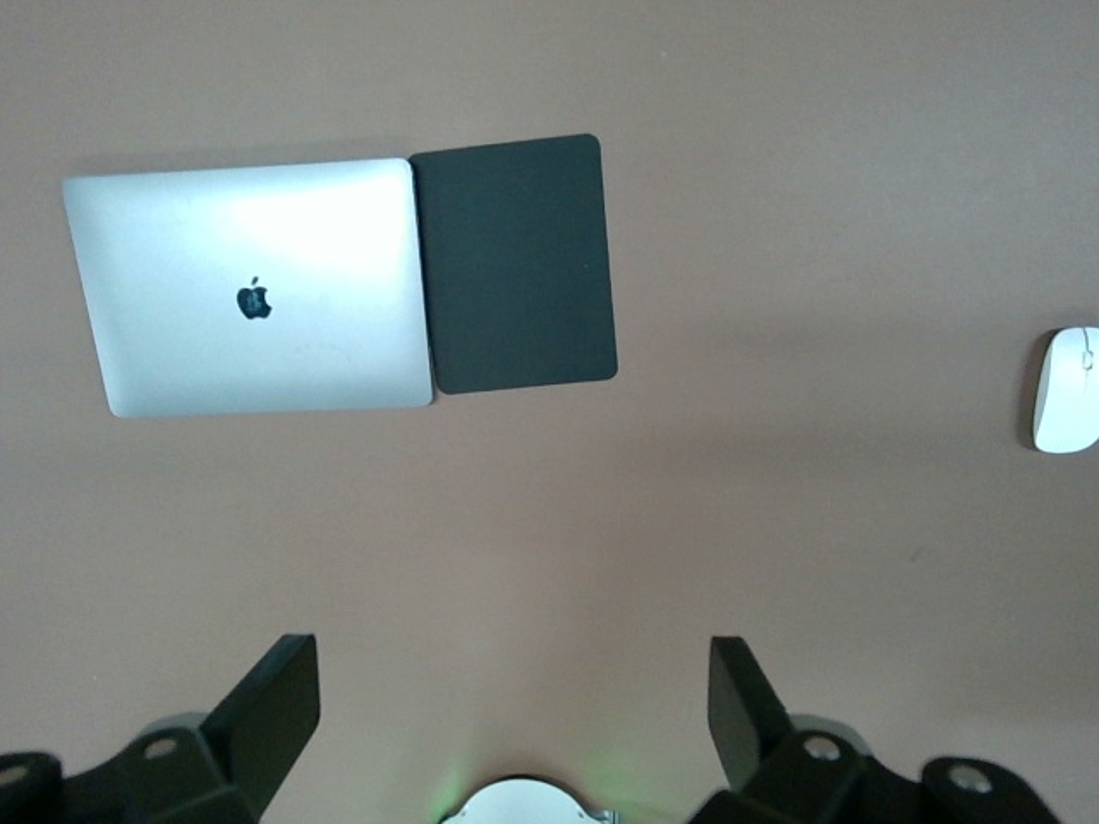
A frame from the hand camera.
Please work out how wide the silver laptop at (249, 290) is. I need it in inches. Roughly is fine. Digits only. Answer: 8
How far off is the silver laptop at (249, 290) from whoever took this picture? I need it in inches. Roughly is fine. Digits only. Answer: 23
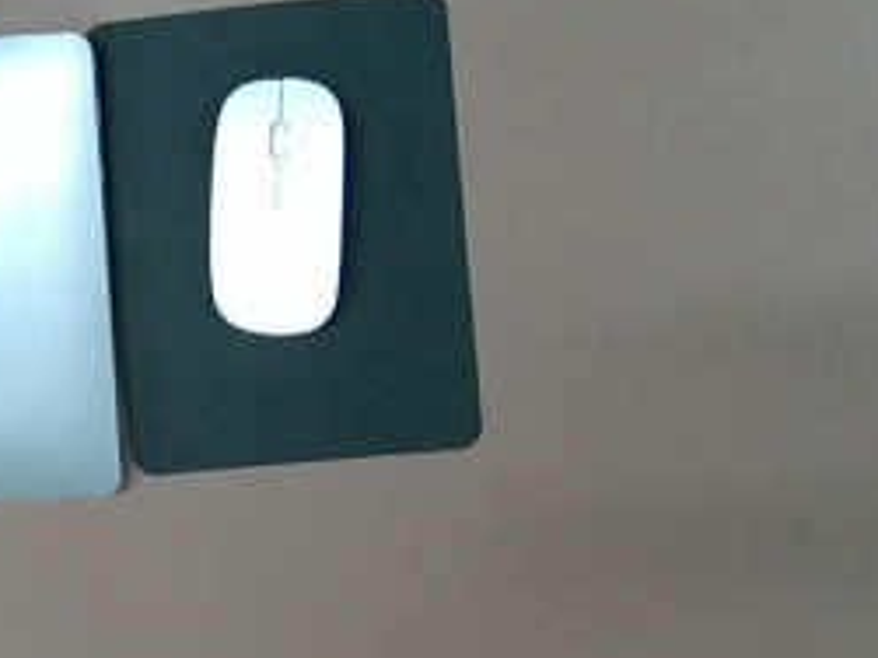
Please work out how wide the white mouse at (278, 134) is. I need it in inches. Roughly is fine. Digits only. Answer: 2
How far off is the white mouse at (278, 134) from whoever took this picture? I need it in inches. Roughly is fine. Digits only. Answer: 23
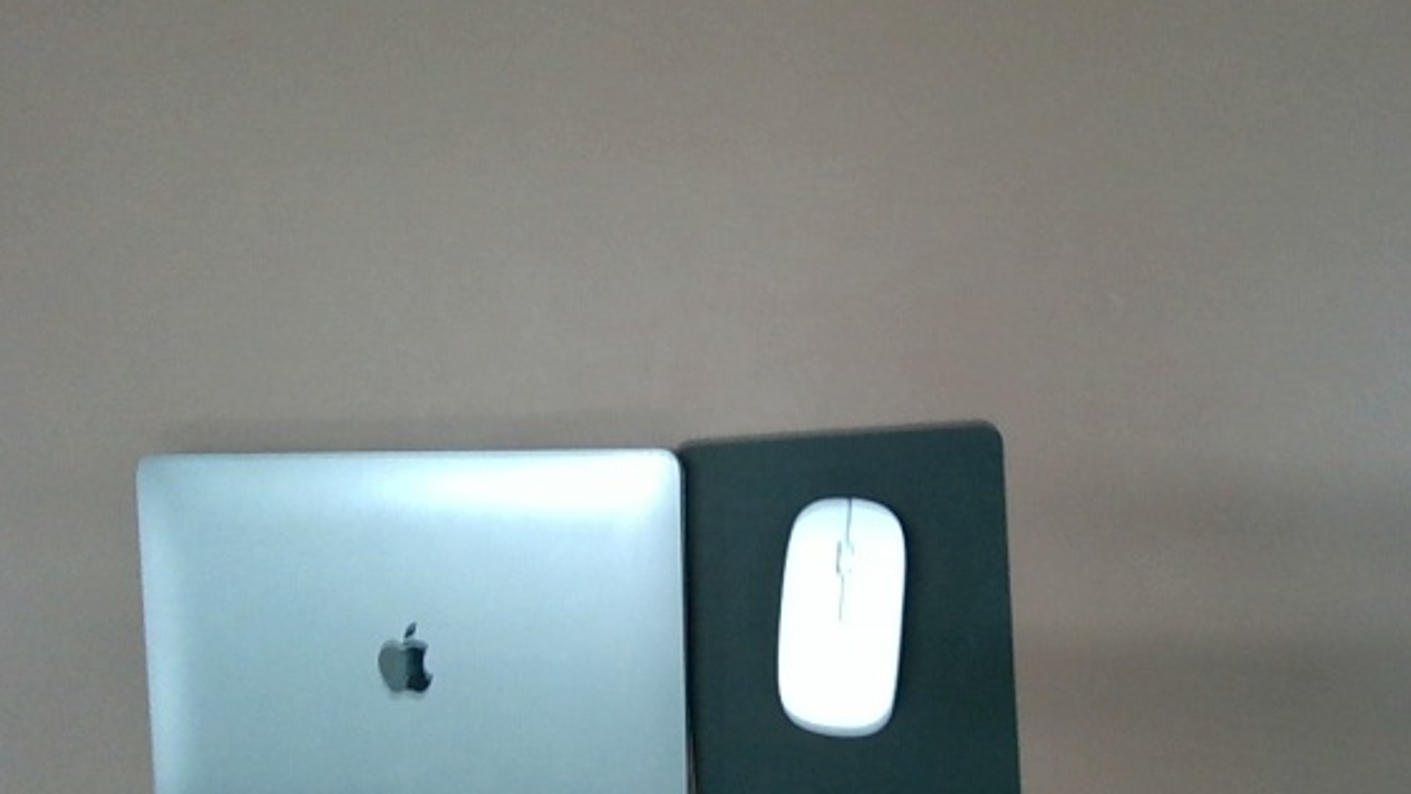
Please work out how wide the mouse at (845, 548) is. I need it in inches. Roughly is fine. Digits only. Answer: 2
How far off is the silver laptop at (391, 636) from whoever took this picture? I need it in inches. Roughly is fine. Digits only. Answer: 20
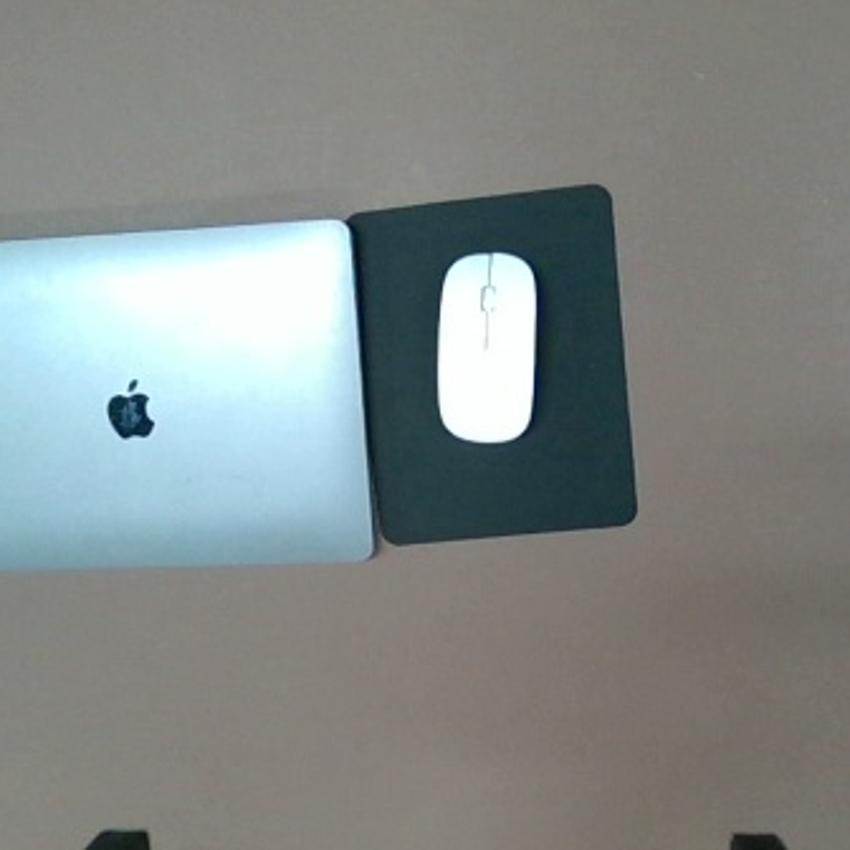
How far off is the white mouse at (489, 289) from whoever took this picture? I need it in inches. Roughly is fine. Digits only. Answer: 23
